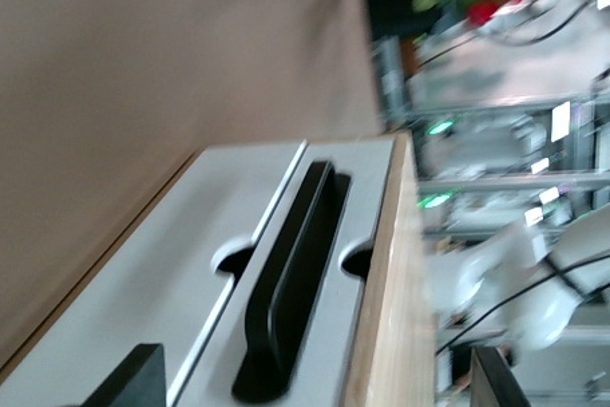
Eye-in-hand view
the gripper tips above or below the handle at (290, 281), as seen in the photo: Below.
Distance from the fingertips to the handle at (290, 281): 11.8 centimetres.
